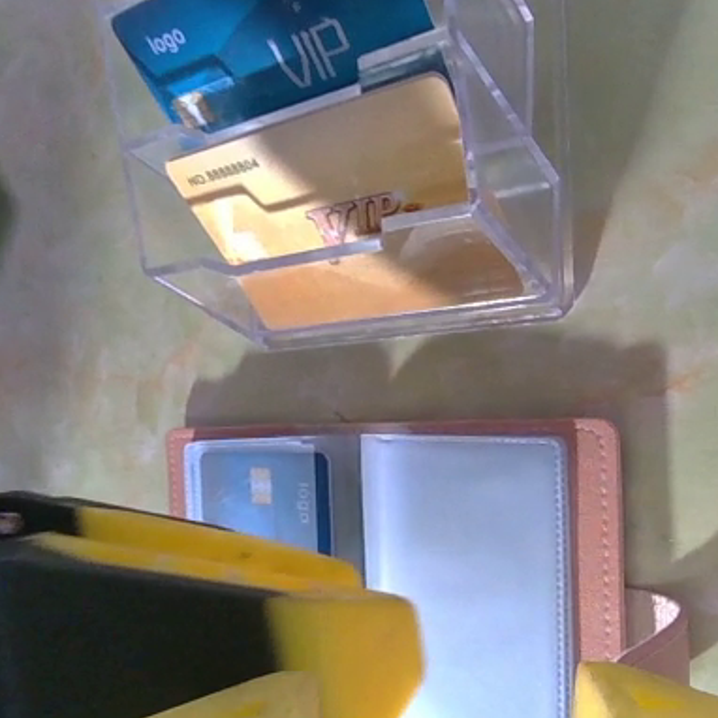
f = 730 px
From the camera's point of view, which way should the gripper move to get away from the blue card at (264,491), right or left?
right

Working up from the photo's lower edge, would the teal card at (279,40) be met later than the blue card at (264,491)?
yes

